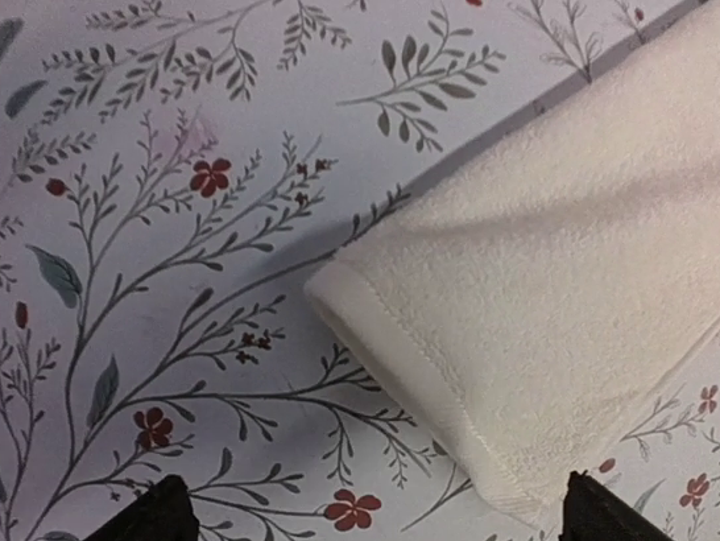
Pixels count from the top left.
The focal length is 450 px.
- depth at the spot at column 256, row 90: 15.0 centimeters.
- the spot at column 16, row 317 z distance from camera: 13.9 centimeters.
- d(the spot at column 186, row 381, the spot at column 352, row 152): 9.7 centimeters.
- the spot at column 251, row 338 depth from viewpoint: 14.5 centimeters.
